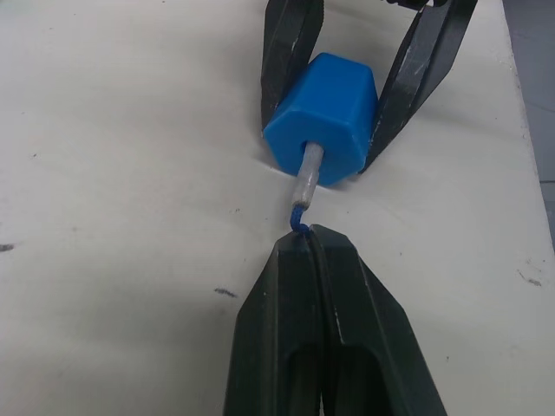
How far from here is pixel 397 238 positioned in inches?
4.42

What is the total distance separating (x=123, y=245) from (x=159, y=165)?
0.030 meters

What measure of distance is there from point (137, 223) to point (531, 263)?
5.13 inches

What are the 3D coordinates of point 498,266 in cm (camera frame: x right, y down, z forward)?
(7.4, 2.0, 11.3)

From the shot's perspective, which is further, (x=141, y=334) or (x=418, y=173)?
(x=418, y=173)

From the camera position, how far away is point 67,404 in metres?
0.076

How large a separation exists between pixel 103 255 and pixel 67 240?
12 millimetres

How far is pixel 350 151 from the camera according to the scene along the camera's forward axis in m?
0.099

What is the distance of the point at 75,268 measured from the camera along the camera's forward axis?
93 millimetres

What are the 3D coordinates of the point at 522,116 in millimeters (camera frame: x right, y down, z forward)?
(110, -41, 152)

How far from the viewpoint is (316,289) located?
0.067 metres

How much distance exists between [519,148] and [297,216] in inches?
4.30

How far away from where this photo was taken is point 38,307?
0.087 meters

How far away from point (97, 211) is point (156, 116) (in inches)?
1.66

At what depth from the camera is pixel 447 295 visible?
0.104m

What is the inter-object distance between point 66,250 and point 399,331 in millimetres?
89

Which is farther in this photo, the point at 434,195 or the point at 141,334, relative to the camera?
the point at 434,195

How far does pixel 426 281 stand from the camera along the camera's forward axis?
0.347ft

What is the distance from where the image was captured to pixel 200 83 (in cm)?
13.4

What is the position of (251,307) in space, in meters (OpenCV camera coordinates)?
(-0.005, 0.020, 0.069)
